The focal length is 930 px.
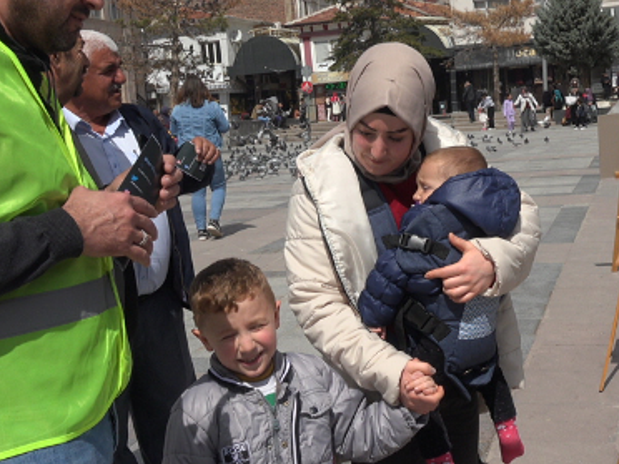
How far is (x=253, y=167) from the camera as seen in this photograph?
68.1ft

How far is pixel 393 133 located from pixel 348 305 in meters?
0.47

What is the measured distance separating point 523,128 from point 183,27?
583 inches

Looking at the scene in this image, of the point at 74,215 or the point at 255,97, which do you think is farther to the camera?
the point at 255,97

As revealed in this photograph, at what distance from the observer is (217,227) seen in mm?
10997

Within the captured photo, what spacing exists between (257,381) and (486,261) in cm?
69

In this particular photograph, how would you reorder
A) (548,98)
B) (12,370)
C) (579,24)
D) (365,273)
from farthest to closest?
1. (579,24)
2. (548,98)
3. (365,273)
4. (12,370)

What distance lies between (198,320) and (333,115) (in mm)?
47419

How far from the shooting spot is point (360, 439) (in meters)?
2.40

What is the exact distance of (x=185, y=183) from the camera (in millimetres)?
2801

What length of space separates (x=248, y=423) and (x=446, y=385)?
20.3 inches

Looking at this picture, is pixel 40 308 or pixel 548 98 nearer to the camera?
pixel 40 308

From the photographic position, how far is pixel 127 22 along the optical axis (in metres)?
39.8

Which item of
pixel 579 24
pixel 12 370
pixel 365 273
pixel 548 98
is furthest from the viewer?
pixel 579 24

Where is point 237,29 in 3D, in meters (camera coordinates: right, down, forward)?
(-4.39, -12.53, 57.82)

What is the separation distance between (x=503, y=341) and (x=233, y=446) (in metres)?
0.79

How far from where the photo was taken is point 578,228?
9764mm

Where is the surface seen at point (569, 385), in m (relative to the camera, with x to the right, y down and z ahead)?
(1.41, 0.83, 4.91)

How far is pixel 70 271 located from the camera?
1795mm

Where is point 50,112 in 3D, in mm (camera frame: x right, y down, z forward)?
(-514, -243, 1954)

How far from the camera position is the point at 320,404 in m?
2.44

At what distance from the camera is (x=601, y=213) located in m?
10.7

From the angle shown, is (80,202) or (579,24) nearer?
(80,202)
